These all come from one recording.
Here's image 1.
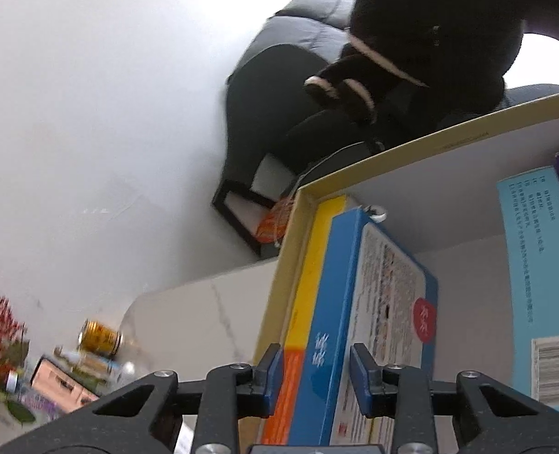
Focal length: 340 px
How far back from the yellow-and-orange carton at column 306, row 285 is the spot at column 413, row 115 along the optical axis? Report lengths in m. 0.488 meters.
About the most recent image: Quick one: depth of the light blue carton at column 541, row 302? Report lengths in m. 0.120 meters.
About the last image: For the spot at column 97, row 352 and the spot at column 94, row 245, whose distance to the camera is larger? The spot at column 94, row 245.
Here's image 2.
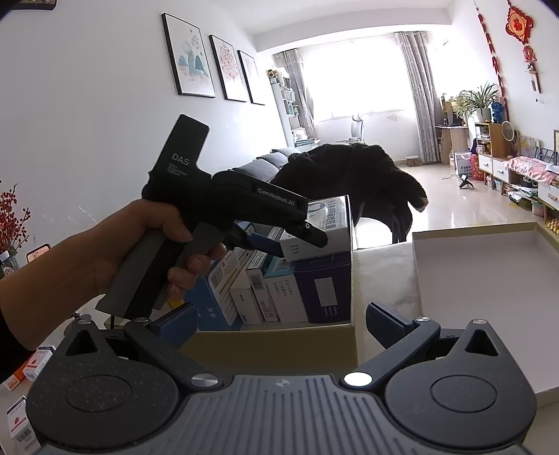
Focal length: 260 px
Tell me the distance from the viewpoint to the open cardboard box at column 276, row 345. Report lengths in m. 0.163 meters.
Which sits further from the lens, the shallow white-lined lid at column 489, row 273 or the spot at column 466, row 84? The spot at column 466, row 84.
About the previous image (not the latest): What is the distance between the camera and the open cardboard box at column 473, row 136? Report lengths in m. 0.166 meters.
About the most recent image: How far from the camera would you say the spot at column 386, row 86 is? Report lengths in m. 3.679 meters.
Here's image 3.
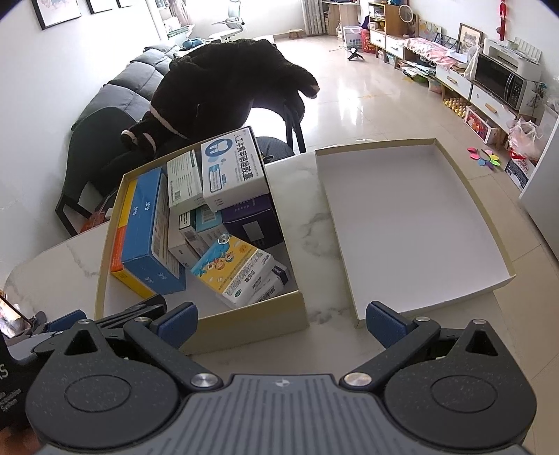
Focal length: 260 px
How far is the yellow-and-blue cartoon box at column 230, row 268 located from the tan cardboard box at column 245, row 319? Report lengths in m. 0.069 meters.
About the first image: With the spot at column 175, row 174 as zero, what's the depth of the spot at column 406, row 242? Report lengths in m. -0.707 meters.
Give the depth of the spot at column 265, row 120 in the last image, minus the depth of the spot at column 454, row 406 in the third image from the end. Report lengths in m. 1.903 meters.
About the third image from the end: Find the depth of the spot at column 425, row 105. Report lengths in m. 0.676 meters.
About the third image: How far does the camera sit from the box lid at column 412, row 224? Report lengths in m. 0.370 meters.
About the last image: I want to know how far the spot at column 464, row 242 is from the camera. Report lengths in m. 0.332 meters.
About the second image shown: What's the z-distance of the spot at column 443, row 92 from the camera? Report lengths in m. 3.437 meters.
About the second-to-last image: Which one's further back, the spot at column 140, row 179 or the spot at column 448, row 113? The spot at column 448, row 113.
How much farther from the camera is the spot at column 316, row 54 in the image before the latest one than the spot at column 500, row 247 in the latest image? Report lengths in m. 3.378 meters.
